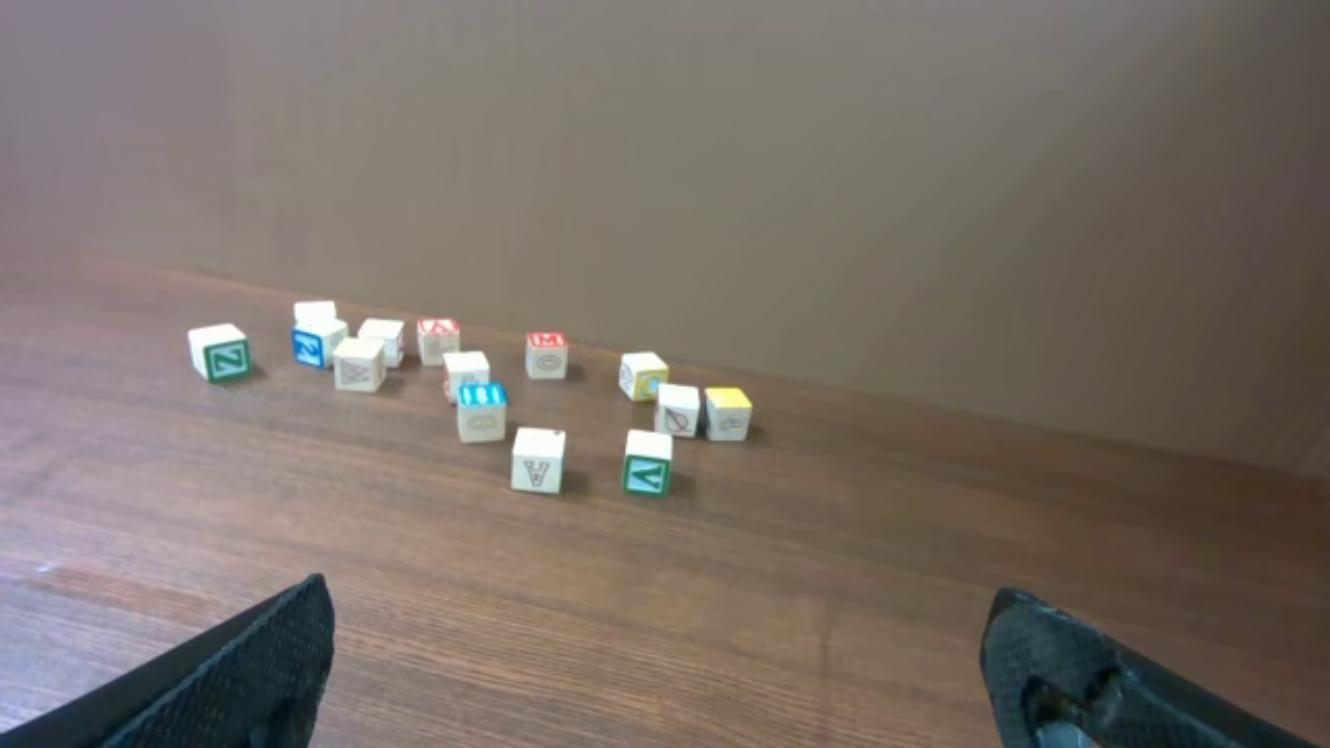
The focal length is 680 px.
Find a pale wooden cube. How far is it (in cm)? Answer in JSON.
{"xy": [358, 356], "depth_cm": 50.3}
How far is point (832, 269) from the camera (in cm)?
59.5
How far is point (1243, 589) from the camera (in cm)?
44.4
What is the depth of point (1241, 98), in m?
0.500
